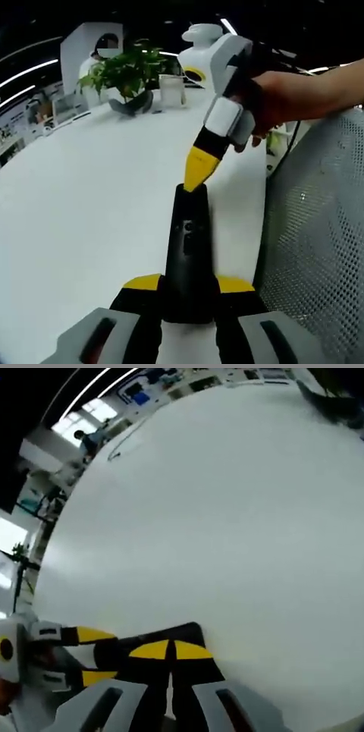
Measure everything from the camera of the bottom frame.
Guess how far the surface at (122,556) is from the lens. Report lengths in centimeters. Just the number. 23.0
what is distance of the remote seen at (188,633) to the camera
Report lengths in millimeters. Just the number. 122
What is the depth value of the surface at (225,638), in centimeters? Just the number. 11.9
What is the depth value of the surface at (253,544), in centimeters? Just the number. 14.3
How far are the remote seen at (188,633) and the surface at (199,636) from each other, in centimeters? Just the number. 1.0
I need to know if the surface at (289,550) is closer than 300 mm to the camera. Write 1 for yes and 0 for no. 1
